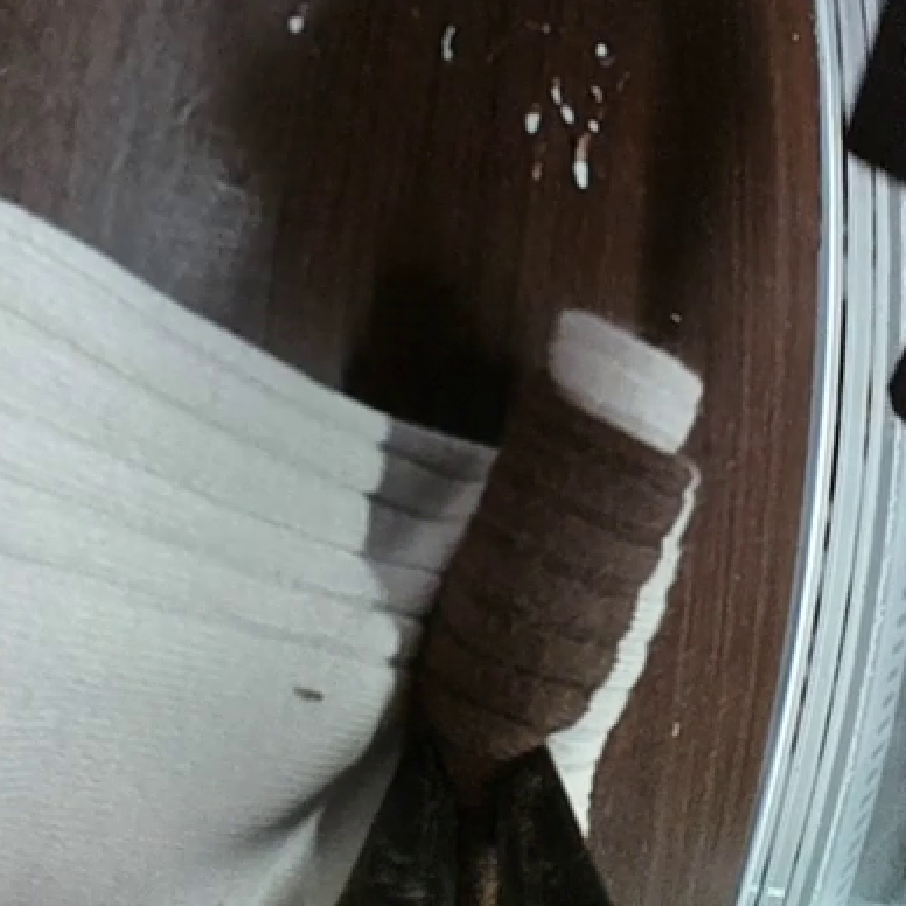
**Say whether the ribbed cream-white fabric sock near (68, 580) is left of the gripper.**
yes

